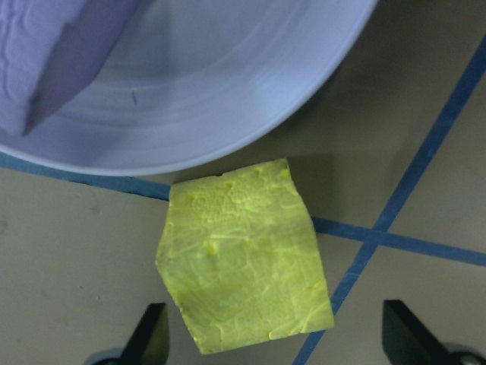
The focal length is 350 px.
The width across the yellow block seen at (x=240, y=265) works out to 2.4 inches.
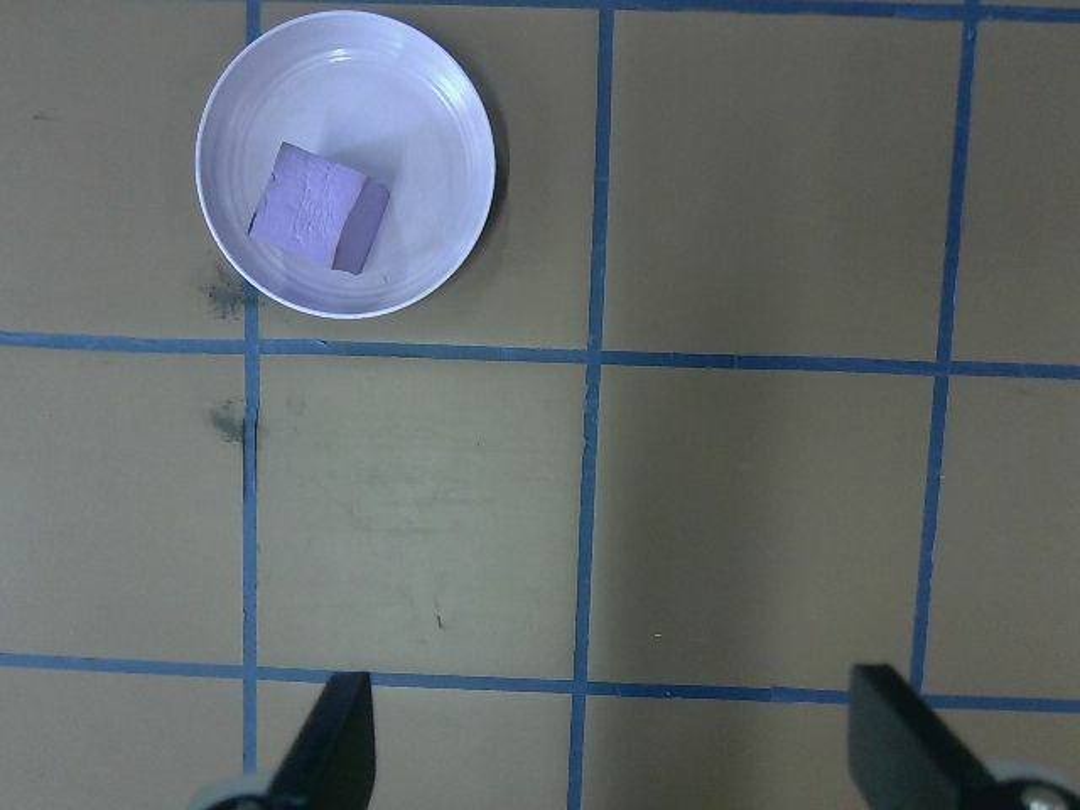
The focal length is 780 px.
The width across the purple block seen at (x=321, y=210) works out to 2.9 inches.
